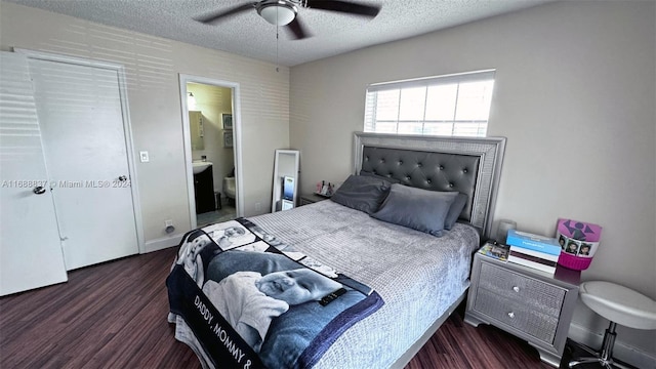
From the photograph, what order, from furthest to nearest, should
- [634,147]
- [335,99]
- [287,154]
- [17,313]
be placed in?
[287,154] > [335,99] > [17,313] > [634,147]

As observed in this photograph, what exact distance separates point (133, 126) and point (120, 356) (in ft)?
6.79

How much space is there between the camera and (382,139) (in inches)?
107

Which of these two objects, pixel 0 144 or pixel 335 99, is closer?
pixel 0 144

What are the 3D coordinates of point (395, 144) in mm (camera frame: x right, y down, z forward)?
(691, -417, 2629)

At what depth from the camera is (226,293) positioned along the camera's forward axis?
1.24 m

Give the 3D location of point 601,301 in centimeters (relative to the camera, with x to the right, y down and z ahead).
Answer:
(158, 68, 147)

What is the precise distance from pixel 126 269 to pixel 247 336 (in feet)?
7.54

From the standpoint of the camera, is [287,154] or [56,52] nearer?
[56,52]

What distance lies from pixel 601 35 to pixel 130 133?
3.86 m

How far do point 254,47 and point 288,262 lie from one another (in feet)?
8.25

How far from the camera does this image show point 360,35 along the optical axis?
239 centimetres

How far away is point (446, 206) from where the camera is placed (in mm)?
2018

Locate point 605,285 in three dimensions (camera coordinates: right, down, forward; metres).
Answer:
(1.75, 0.64, 1.62)

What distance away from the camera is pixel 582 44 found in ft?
5.39

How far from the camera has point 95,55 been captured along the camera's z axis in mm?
2330

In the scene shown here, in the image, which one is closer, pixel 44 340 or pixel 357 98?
pixel 44 340

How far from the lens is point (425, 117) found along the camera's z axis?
2463 millimetres

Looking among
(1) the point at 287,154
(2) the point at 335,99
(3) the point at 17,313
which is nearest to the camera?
(3) the point at 17,313

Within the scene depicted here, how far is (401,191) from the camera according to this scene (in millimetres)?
2258

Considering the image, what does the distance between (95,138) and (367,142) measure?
269cm

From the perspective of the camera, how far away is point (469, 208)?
7.20 ft

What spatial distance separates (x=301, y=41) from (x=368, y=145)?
1.27 meters
